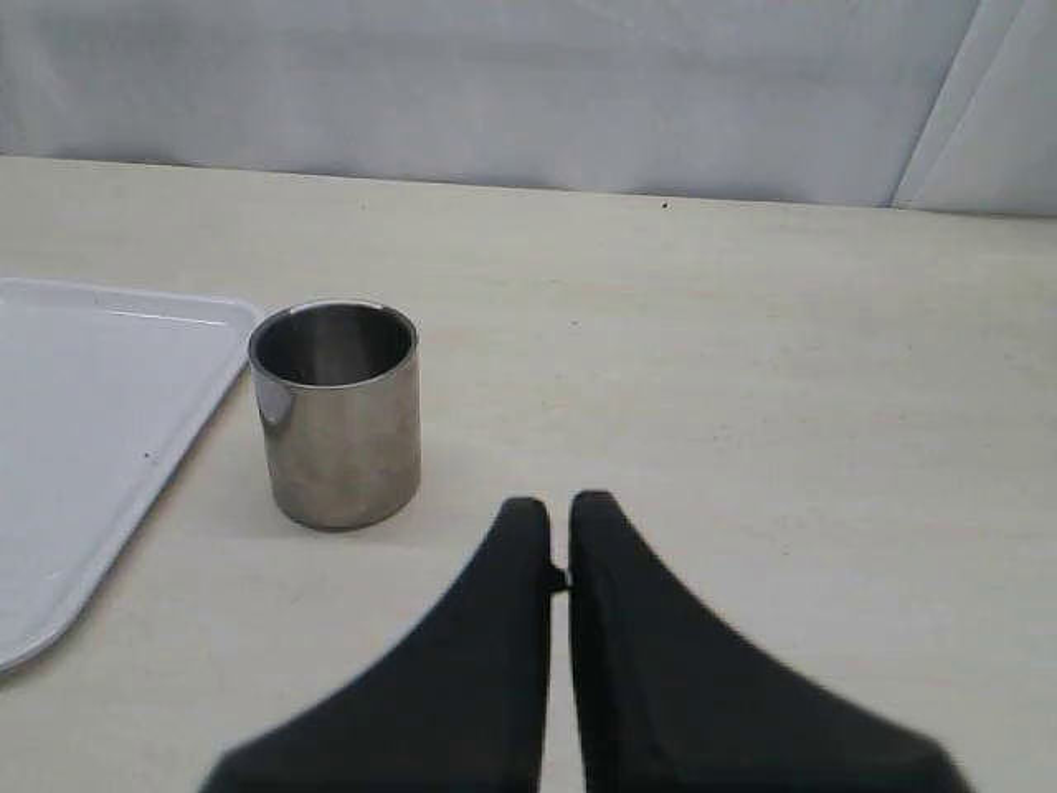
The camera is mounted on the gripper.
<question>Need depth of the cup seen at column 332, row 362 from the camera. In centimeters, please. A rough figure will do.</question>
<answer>Depth: 40 centimeters.</answer>
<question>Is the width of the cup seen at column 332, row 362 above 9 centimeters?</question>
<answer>no</answer>
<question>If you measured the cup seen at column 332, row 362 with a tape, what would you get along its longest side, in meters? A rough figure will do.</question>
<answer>Looks like 0.11 meters.</answer>
